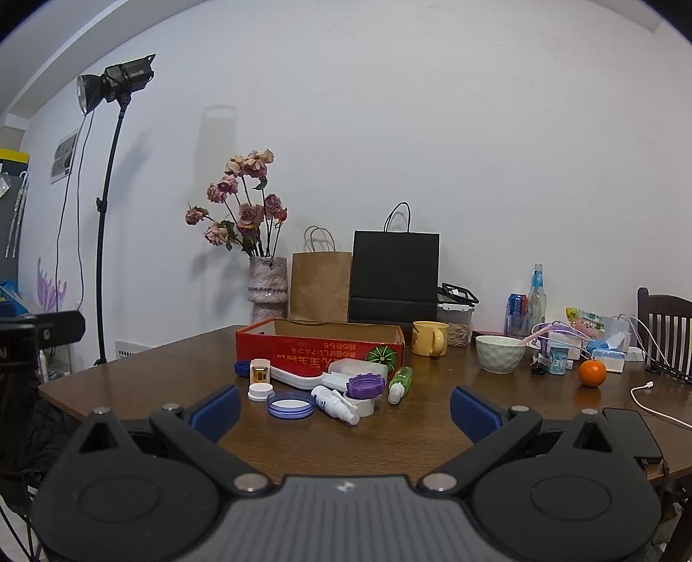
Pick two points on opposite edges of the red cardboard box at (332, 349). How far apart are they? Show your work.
Physical size ≈ 32.4 cm
Edge pixels: (236, 344), (402, 353)
Size in the image = √((402 − 236)² + (353 − 344)²) = 166 px
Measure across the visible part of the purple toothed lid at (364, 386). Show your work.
Physical size ≈ 5.2 cm
Edge pixels: (346, 386), (384, 386)
Size in the image = 384 − 346 = 38 px
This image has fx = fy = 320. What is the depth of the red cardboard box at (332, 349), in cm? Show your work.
Distance from the camera = focal length × physical size ÷ size in the image = 320 × 32.4 ÷ 166 = 62.5 cm
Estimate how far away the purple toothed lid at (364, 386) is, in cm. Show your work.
Distance from the camera = focal length × physical size ÷ size in the image = 320 × 5.2 ÷ 38 = 43.8 cm
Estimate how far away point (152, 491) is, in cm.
4.6
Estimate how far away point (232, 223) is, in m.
1.006
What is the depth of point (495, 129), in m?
0.899
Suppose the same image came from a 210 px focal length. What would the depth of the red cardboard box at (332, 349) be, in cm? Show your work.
Distance from the camera = focal length × physical size ÷ size in the image = 210 × 32.4 ÷ 166 = 41.0 cm
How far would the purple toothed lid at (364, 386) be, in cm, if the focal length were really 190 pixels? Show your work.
Distance from the camera = focal length × physical size ÷ size in the image = 190 × 5.2 ÷ 38 = 26.0 cm
